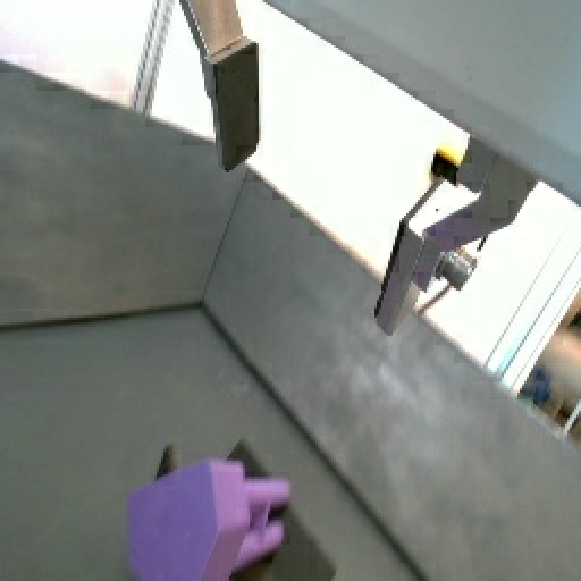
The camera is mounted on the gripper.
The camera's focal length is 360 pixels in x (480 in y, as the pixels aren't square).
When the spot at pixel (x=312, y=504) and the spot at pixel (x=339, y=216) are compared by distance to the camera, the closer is the spot at pixel (x=312, y=504).
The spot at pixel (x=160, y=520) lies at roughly 180 mm from the camera.
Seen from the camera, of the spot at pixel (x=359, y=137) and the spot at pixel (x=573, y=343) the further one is the spot at pixel (x=573, y=343).
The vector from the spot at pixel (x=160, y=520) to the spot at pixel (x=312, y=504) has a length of 234 mm.
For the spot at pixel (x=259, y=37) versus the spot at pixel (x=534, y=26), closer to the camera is the spot at pixel (x=534, y=26).
